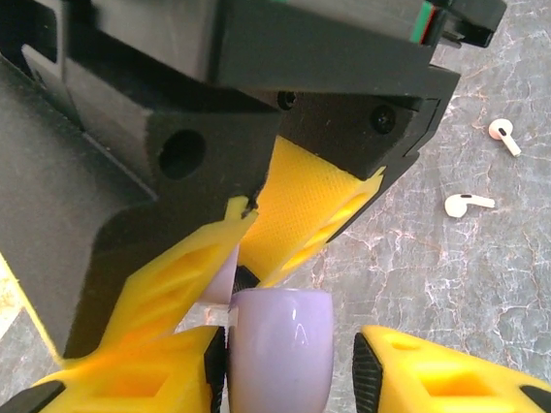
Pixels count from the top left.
Q1. Next, the distance between the point at (x=318, y=348) and the point at (x=432, y=387). Measure in cm.
A1. 2.1

Q2. I need the actual distance from the point at (x=17, y=283) to the rounded glossy lilac plastic case near (x=279, y=384), not the on-screen one. Measure in cm.
A2. 5.2

Q3. Compare the rounded glossy lilac plastic case near (x=279, y=384) with the point at (x=269, y=99): which one is closer to the camera?
A3. rounded glossy lilac plastic case near (x=279, y=384)

Q4. Which is nearer to us in this shot, the point at (x=366, y=391) or the point at (x=352, y=254)?
A4. point at (x=366, y=391)

Q5. At what distance from the camera does the point at (x=17, y=283) appear (cm)?
A5. 7.1

